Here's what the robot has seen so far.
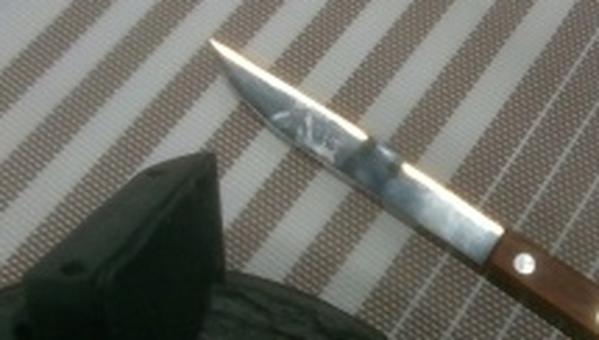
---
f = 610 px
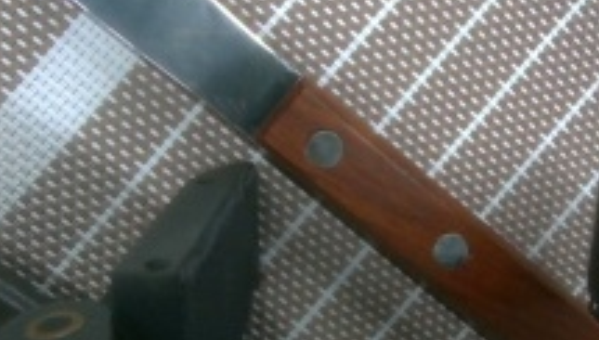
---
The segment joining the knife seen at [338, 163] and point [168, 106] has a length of 30 mm.
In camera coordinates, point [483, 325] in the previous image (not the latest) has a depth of 168 mm.
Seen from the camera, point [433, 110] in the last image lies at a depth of 105 mm.
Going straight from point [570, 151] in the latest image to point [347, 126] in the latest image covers 44 mm.
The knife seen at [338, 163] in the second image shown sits 96 mm from the camera.
